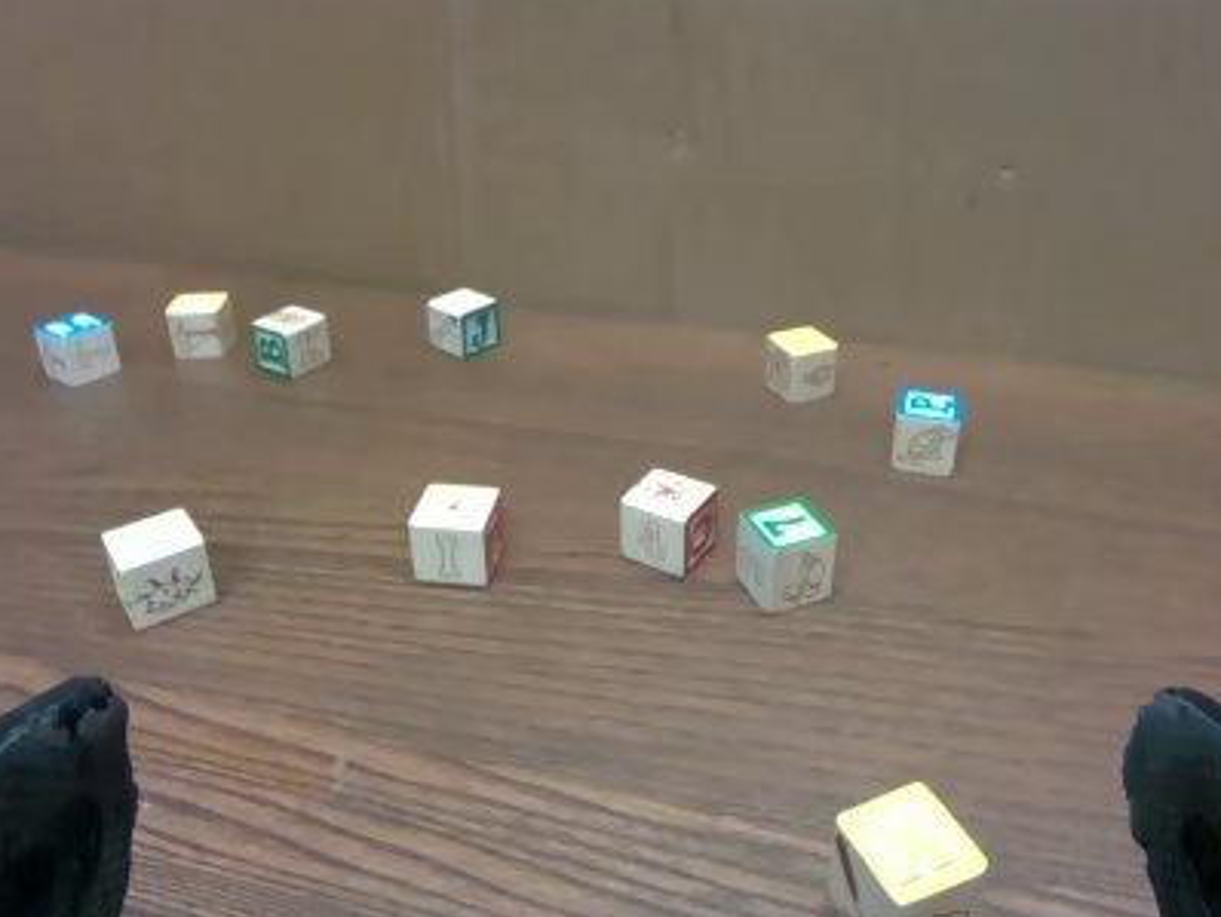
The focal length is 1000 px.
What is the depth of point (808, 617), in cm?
38.8
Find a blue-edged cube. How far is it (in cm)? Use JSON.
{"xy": [72, 338], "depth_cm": 54.9}
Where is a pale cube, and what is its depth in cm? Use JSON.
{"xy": [161, 571], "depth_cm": 37.4}
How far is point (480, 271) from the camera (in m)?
0.689
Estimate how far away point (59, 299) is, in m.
0.685
